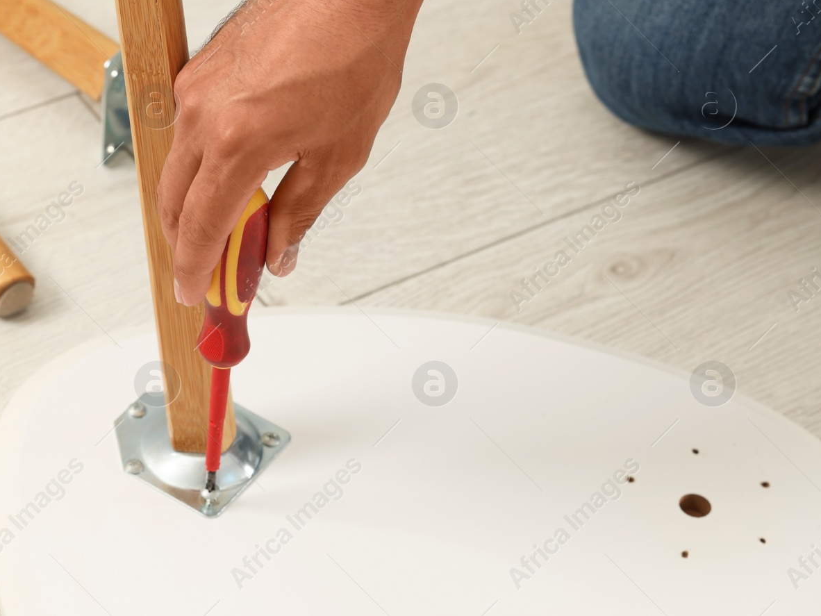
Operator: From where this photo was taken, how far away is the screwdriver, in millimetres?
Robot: around 769 millimeters
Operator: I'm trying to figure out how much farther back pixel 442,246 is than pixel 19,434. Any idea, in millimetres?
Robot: around 182 millimeters
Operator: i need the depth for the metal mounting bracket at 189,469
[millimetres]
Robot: around 878 millimeters
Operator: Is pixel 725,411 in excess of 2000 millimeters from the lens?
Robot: no
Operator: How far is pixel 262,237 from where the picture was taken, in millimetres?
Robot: around 735 millimeters
